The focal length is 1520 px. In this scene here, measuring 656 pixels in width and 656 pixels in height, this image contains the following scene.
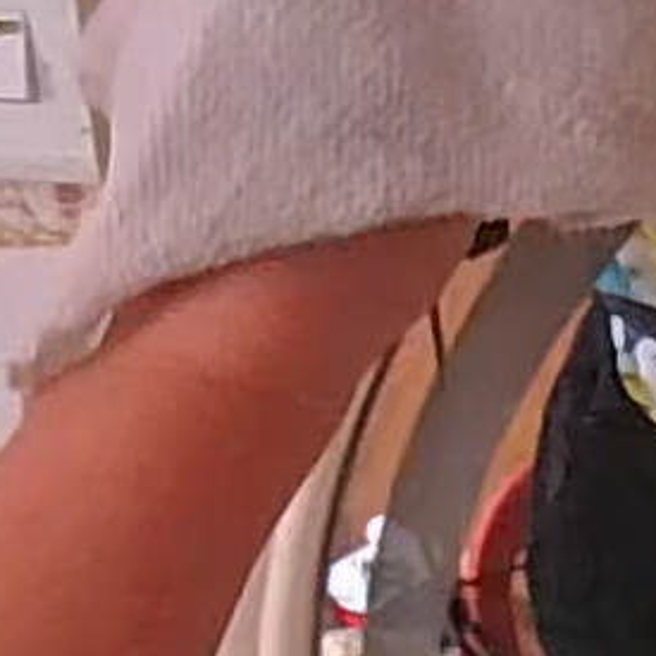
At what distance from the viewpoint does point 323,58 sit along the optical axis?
237 millimetres

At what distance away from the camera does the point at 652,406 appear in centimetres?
88.7

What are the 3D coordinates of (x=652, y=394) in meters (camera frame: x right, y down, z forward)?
(0.189, 0.038, 0.886)

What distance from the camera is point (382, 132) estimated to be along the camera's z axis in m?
0.24

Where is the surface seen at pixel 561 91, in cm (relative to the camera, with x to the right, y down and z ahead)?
(3.8, -3.8, 24.0)

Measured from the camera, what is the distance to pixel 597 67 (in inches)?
9.44

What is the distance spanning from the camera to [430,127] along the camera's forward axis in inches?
9.37

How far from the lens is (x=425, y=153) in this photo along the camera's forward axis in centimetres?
23.7

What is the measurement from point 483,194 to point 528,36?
0.03 metres

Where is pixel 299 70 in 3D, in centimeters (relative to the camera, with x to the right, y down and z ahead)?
(-0.5, -4.1, 23.7)

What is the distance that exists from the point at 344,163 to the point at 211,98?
2.4cm

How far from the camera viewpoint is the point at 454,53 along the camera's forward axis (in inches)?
9.45

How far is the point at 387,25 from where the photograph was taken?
0.24 m

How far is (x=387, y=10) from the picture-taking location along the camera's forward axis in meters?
0.24
